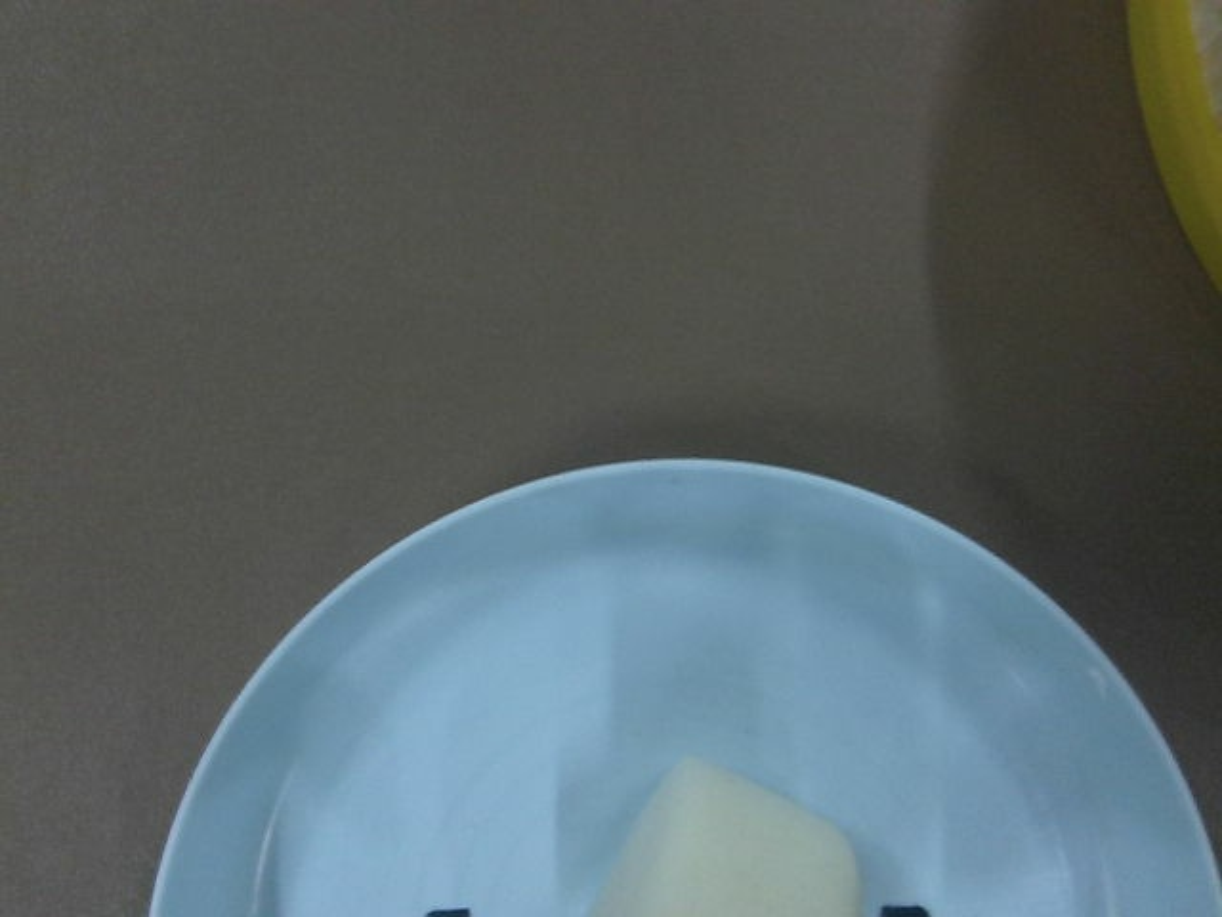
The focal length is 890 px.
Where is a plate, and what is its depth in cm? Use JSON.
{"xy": [455, 736], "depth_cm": 17.0}
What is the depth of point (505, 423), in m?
0.177
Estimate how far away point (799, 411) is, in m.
0.176
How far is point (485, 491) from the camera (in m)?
0.177
